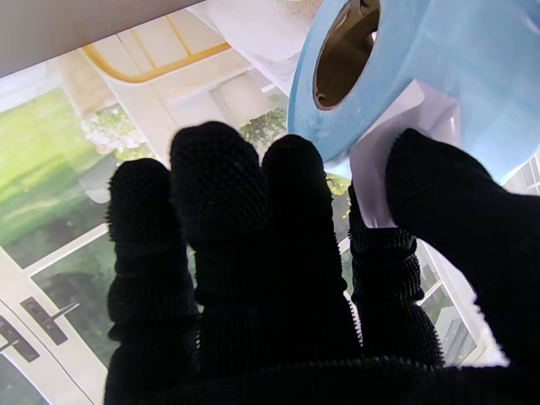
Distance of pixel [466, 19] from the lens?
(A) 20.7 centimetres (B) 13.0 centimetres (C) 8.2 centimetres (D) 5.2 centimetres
(C) 8.2 centimetres

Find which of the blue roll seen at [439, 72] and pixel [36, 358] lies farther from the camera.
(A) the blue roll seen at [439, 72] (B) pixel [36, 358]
(B) pixel [36, 358]

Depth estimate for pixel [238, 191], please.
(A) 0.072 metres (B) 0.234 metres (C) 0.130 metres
(A) 0.072 metres

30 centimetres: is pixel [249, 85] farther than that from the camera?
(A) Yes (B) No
(A) Yes

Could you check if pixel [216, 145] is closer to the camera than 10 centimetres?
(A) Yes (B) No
(A) Yes

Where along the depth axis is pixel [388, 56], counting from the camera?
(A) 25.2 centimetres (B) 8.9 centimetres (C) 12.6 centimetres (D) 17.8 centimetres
(B) 8.9 centimetres

